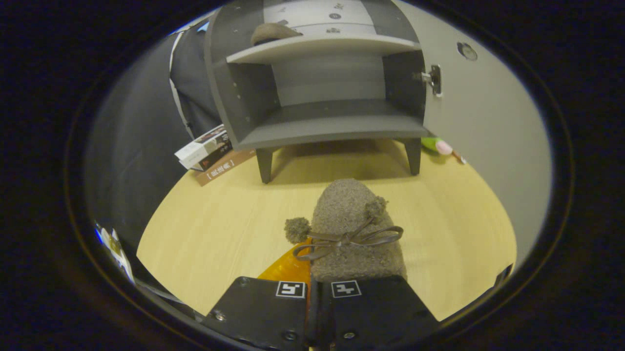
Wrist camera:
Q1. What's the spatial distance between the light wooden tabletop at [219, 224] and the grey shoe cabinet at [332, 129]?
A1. 30.8 centimeters.

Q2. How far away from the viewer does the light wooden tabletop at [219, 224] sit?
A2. 26.4 centimeters.

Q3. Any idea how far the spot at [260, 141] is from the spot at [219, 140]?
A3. 24.8 centimeters.

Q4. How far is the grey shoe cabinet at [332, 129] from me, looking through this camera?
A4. 26.6 centimeters.

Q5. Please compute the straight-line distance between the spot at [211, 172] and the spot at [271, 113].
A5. 27.3 centimeters.

